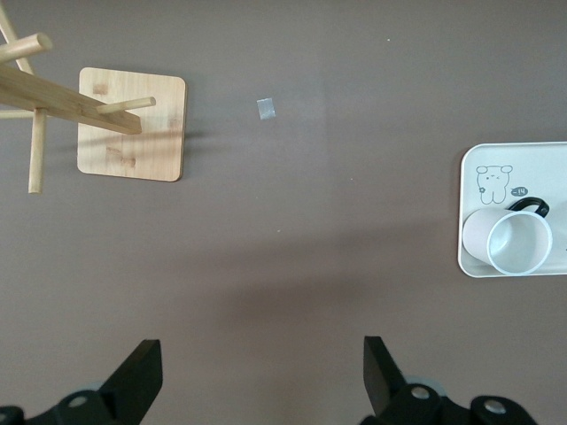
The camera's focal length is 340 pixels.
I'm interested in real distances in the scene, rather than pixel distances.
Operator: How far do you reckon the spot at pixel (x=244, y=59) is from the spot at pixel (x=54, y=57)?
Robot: Around 29.0 centimetres, point to point.
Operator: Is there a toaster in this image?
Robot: No.
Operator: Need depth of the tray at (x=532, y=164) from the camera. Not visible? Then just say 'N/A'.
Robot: Somewhere near 55.2 centimetres.
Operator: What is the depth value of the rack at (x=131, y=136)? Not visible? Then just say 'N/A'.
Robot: Approximately 52.7 centimetres.
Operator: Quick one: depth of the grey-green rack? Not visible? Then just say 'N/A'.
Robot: N/A
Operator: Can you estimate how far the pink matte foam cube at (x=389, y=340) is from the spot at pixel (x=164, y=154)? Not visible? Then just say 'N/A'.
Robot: N/A
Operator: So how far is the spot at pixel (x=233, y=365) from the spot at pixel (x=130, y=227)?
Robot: It comes to 28.9 centimetres.
